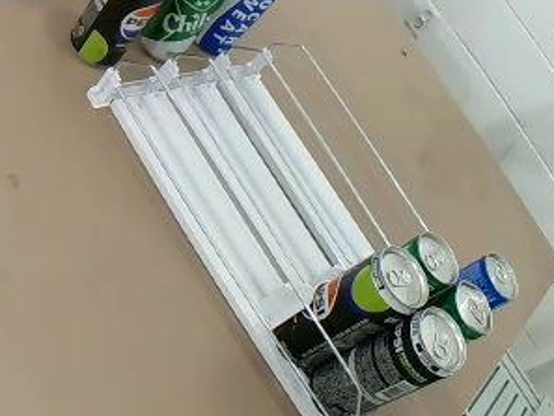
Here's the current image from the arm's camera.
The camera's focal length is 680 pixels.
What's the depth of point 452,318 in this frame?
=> 545 mm
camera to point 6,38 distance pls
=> 568 mm
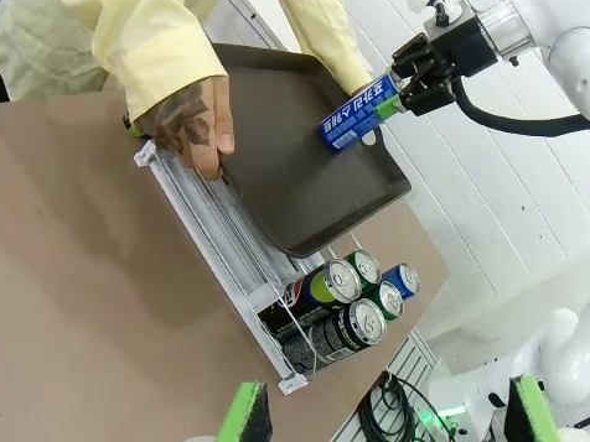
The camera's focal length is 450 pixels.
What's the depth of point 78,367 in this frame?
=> 392 mm
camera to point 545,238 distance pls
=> 1790 mm
